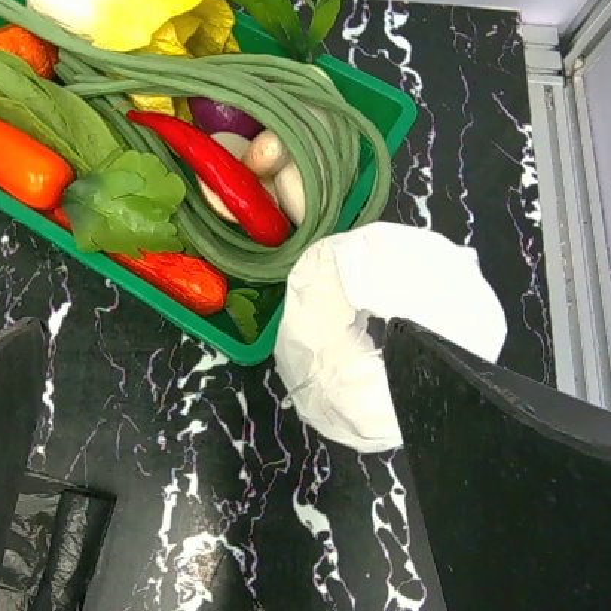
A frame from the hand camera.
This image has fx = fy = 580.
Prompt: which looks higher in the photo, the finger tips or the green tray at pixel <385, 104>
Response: The green tray at pixel <385, 104>

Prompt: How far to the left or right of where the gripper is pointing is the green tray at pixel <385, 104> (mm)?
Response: Right 130 mm

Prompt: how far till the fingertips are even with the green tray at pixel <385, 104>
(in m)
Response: Approximately 0.306 m

